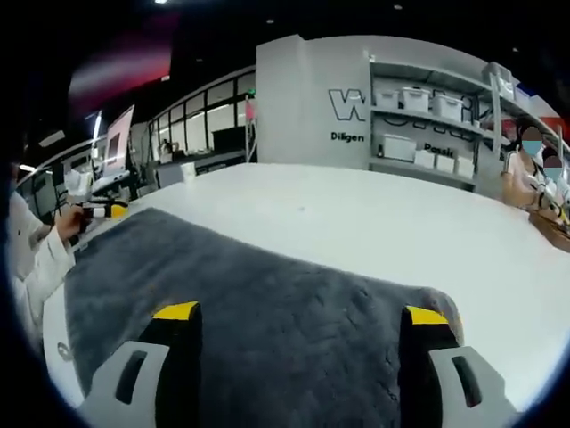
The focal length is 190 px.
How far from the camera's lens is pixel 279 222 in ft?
1.157

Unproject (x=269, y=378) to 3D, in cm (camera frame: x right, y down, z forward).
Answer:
(-1.9, 11.6, 10.4)

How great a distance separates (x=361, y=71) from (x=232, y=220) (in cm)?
267.3

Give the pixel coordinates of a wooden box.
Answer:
(554, 234)

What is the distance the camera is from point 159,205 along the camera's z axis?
47.9 cm

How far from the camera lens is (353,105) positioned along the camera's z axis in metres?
2.091

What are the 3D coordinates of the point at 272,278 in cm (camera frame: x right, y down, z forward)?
(-2.7, 6.5, 20.9)

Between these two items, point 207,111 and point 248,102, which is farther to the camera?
point 207,111

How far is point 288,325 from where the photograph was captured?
152 mm

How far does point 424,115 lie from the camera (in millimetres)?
1284

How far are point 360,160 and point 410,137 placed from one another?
77.7cm

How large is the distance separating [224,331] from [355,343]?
0.377 feet

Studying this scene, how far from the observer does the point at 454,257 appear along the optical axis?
22.3 centimetres

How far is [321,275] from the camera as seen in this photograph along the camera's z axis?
0.213 m

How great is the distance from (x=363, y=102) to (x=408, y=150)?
909 mm

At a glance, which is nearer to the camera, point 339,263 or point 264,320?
point 264,320

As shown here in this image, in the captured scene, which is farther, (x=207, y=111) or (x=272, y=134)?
(x=207, y=111)

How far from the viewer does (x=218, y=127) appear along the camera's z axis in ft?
12.200
